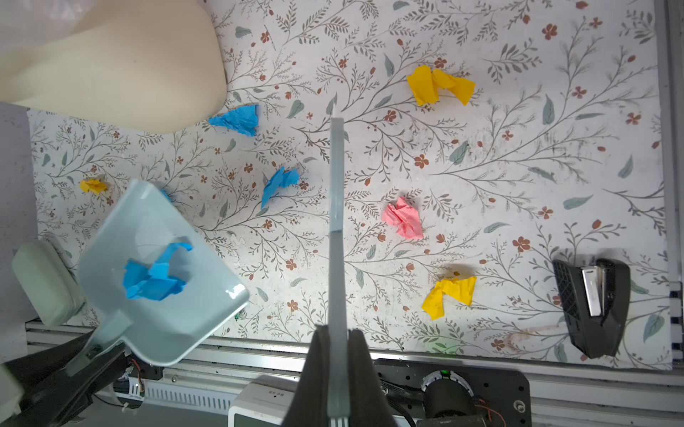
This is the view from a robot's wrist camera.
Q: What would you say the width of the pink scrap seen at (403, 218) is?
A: 4 centimetres or so.
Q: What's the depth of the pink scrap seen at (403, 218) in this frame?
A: About 33 centimetres.
